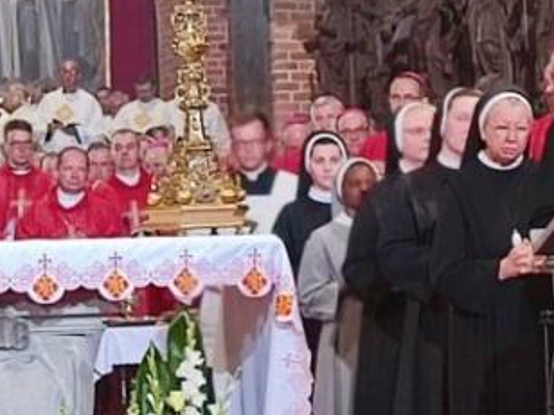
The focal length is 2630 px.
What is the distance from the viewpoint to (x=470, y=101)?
905 cm

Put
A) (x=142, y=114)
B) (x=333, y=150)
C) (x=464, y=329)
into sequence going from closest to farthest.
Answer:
1. (x=464, y=329)
2. (x=333, y=150)
3. (x=142, y=114)

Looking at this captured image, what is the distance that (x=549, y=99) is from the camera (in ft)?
38.4

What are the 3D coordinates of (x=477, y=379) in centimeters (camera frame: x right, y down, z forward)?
(66, 57, 867)

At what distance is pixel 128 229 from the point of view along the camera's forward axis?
13.8 metres

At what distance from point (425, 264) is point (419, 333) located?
0.40 meters

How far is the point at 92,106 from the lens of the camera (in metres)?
23.0

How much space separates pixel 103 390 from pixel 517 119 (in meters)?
4.63

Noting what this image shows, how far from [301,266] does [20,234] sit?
331cm

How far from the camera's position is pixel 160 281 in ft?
31.8

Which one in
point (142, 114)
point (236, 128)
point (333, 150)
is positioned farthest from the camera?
point (142, 114)

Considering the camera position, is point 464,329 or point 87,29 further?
point 87,29

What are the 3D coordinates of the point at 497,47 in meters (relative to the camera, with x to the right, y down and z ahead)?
(1.28, -0.93, 15.25)

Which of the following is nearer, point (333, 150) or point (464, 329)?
point (464, 329)

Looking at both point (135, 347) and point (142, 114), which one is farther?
point (142, 114)

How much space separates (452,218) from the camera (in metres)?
8.70

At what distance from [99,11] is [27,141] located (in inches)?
410

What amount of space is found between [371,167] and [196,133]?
41.3 inches

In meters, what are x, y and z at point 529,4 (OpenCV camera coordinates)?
(1.41, -1.13, 14.69)

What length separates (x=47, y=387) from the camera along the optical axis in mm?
9928

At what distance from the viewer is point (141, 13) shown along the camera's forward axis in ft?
83.9

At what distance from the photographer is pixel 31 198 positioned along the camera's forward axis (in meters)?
14.4

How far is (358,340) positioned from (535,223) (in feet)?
8.26
